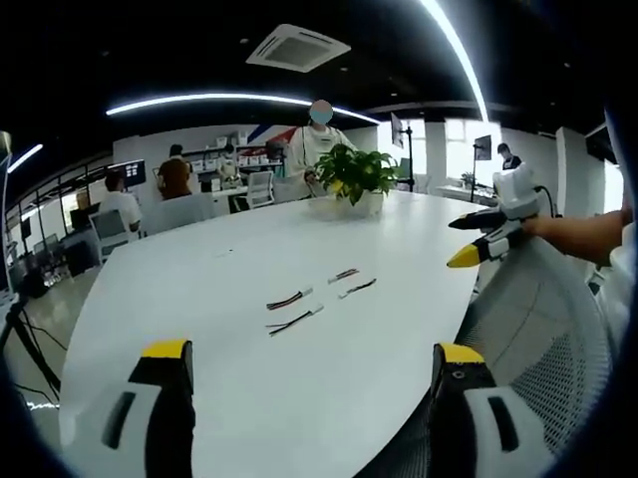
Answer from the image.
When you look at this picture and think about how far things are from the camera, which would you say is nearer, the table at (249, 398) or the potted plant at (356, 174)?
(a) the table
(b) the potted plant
a

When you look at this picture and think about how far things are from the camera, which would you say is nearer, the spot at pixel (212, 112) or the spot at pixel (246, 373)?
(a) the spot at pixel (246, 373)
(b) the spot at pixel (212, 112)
a

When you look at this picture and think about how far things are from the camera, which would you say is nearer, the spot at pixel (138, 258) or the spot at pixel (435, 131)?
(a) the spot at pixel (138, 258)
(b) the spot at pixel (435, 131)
a

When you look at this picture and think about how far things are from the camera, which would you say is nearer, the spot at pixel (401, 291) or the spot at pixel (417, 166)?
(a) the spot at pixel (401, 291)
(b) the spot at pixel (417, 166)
a

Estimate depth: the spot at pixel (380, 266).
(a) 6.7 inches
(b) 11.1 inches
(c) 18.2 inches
c

